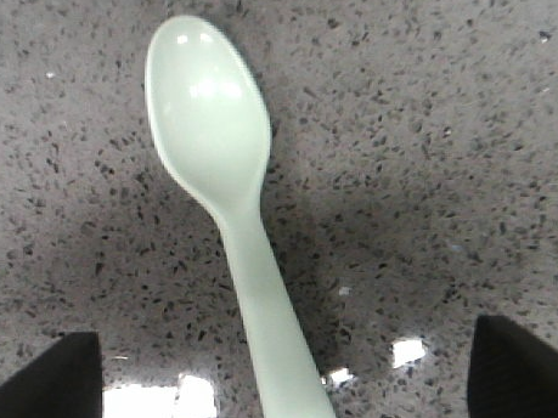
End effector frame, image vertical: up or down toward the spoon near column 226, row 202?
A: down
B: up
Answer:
B: up
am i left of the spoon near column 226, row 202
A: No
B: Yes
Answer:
A: No
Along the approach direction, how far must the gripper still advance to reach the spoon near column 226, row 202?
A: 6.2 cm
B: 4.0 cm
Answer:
A: 6.2 cm
